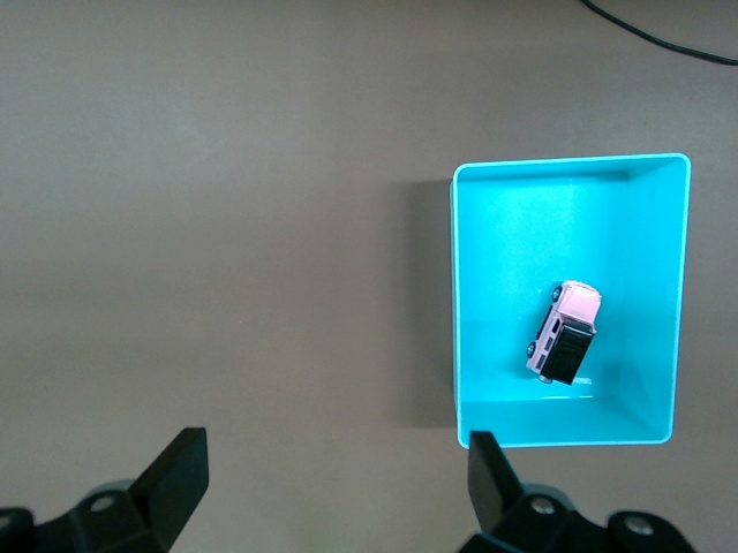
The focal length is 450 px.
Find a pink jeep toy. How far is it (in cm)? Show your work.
Pixel: (567, 331)
Edges: (543, 380), (586, 285)
Span in pixels = √((586 - 543)² + (380 - 285)²) = 104 px
Physical span ≈ 12.9 cm
Depth = focal length · physical span / span in pixels = 450 · 12.9 / 104 = 55.8 cm
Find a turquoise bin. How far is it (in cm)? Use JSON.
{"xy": [597, 221], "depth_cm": 55.4}
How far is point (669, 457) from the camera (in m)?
0.600
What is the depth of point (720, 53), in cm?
51.8
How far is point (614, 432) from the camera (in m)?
0.500
